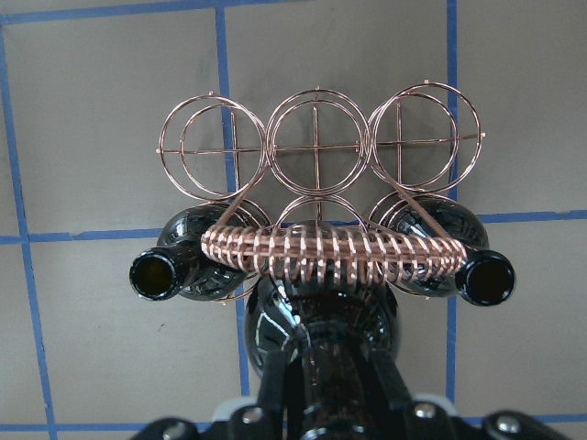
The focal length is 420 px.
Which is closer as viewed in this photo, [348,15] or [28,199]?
[348,15]

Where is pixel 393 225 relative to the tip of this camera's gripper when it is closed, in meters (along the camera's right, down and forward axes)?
(0.061, -0.054, 0.161)

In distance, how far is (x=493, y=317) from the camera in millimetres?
475

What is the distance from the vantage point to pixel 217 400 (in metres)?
0.506

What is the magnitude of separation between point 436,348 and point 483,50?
32.7cm

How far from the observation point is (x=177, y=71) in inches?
17.70

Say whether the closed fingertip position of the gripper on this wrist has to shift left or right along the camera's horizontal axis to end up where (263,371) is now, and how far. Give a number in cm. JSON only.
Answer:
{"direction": "left", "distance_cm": 2.2}

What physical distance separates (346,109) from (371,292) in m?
0.260

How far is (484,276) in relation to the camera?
8.22 inches

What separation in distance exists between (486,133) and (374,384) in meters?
0.388

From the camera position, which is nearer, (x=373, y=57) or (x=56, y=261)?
(x=373, y=57)

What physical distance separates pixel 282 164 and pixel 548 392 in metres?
0.402

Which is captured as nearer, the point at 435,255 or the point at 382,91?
the point at 435,255

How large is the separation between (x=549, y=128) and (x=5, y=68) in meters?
0.586

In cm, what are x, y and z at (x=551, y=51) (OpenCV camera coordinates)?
(25.8, -16.9, 43.0)

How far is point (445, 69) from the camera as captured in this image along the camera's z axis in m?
0.437

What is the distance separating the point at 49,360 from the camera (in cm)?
50.8

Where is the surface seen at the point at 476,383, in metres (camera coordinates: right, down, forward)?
(0.205, 0.192, 0.487)

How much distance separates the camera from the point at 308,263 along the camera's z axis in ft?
0.488

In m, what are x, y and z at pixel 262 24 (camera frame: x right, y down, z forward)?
(-0.037, -0.200, 0.438)

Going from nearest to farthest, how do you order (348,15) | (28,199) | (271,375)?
1. (271,375)
2. (348,15)
3. (28,199)

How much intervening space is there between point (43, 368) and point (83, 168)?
0.250 m

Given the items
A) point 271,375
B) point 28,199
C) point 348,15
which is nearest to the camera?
point 271,375

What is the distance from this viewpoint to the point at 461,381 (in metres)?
0.488

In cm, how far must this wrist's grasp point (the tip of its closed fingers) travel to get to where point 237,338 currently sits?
35.3

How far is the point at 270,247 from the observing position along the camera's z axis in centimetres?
14.4

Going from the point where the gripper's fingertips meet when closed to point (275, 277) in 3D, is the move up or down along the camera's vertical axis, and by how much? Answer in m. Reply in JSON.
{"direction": "up", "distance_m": 0.034}
